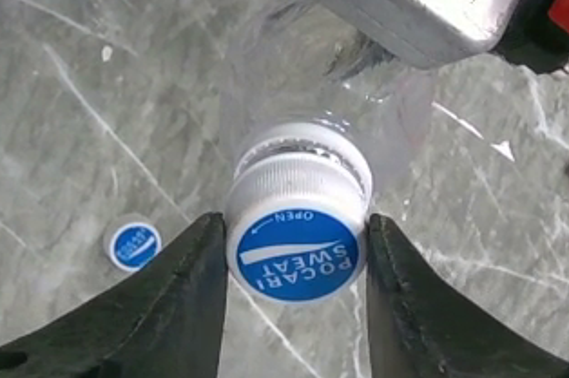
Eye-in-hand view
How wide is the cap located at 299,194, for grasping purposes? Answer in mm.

Probably around 28 millimetres.

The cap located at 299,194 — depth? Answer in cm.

Depth: 13.7 centimetres.

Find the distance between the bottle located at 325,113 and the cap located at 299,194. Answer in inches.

About 1.3 inches apart.

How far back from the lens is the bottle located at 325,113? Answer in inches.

The depth is 6.5 inches.

